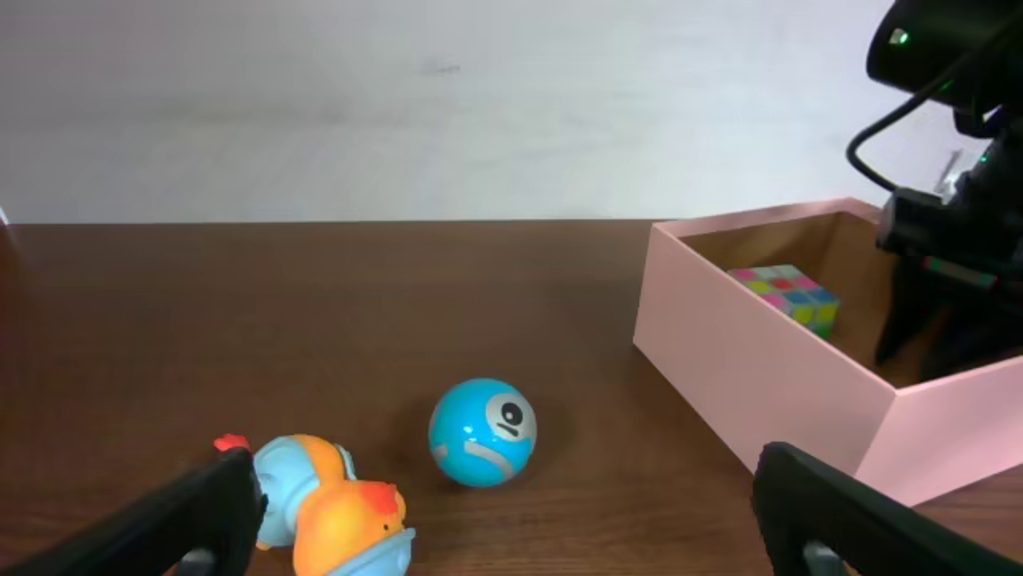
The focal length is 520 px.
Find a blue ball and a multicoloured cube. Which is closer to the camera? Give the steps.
Blue ball: pixel (485, 418), depth ≈ 26.2 cm
Multicoloured cube: pixel (779, 282), depth ≈ 37.7 cm
Comparison: 26.2 < 37.7
Closer: blue ball
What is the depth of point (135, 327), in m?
0.422
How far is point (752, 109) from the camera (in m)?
0.571
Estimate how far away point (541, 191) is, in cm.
60.7
